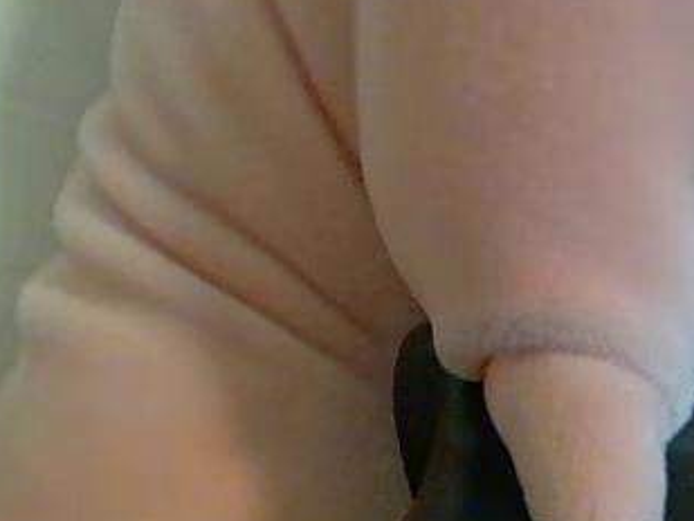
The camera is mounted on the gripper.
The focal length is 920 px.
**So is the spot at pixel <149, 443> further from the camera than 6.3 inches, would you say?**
no

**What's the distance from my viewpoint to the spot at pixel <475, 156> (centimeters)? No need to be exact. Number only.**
7

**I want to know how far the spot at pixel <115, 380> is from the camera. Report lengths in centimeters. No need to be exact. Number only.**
10

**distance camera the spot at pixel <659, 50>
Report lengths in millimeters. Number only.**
65

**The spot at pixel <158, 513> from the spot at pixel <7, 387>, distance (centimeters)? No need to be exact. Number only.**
3

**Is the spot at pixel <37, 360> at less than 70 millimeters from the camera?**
no

